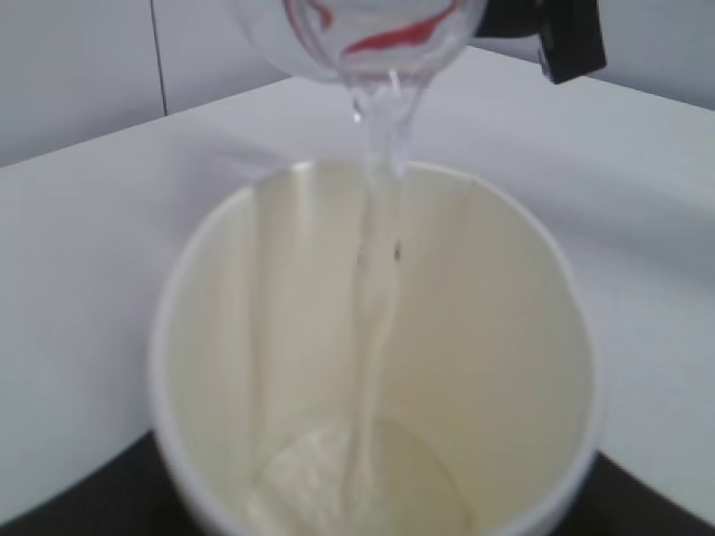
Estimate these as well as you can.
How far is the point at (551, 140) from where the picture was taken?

Looks like 42.9 centimeters.

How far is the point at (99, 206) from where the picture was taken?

Looks like 30.3 centimeters.

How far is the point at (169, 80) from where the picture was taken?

Looks like 41.0 centimeters.

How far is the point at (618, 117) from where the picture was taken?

Looks like 47.8 centimeters.

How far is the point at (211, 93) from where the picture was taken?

Looks like 44.6 centimeters.

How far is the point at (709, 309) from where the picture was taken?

Looks like 27.4 centimeters.

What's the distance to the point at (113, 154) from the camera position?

35.2 centimeters, roughly.

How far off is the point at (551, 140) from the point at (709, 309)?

Estimated: 19.4 centimeters.

